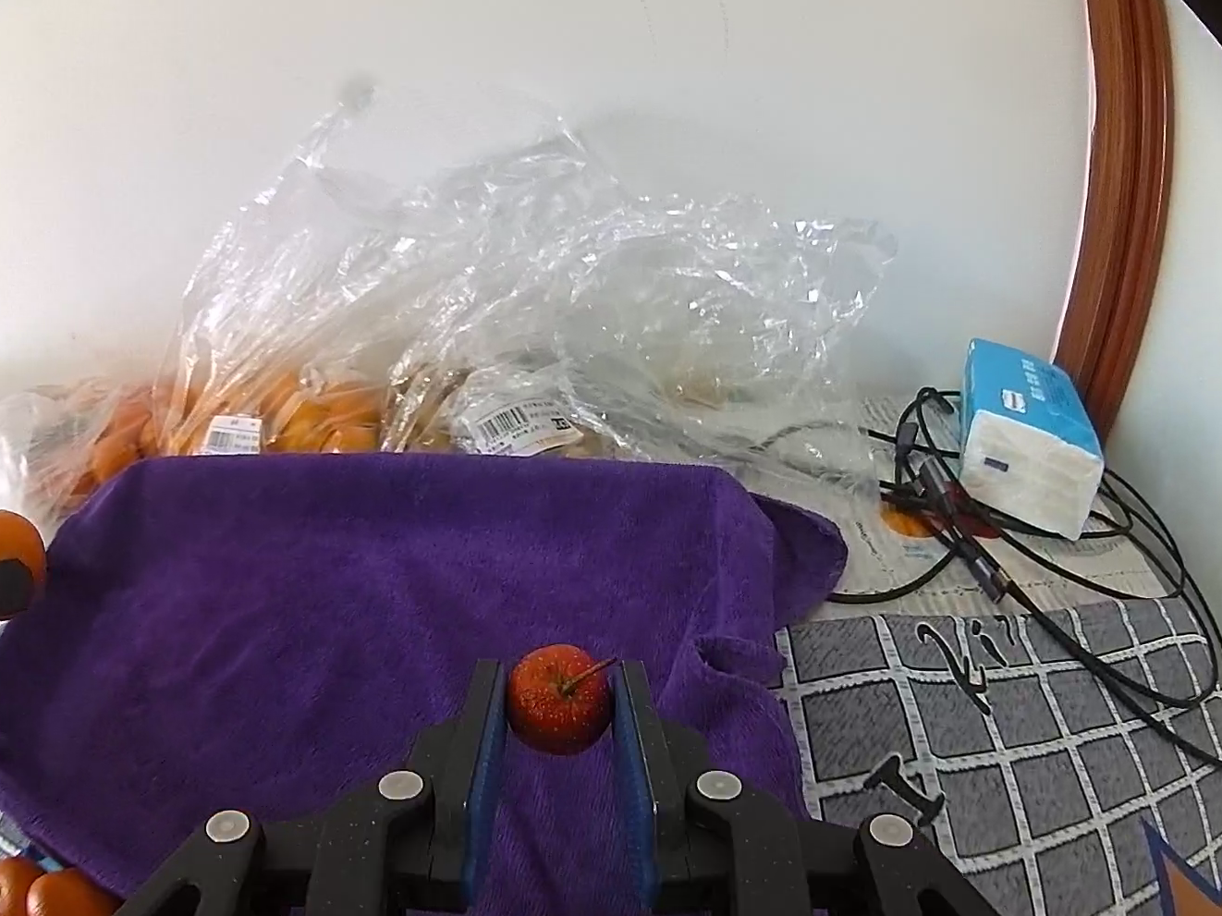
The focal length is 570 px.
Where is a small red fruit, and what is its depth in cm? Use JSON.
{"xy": [560, 710], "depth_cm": 11.1}
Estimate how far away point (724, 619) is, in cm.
17.1
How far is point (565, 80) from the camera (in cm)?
25.6
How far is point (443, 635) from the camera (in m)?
0.212
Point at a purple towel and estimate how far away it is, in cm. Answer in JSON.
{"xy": [248, 635], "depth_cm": 21.4}
